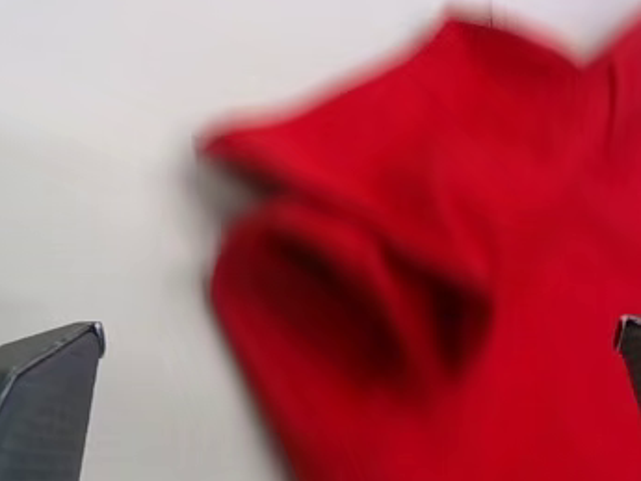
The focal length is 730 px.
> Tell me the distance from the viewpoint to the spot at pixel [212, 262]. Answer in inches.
Around 6.0 in.
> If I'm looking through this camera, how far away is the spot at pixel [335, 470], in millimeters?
The spot at pixel [335, 470] sits about 133 mm away.
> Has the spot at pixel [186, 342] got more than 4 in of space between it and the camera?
yes
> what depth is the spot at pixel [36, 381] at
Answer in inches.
I'd say 2.9 in.
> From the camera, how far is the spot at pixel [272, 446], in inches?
Close to 5.3 in.
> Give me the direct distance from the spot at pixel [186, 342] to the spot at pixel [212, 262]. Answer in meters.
About 0.020 m, straight-line.
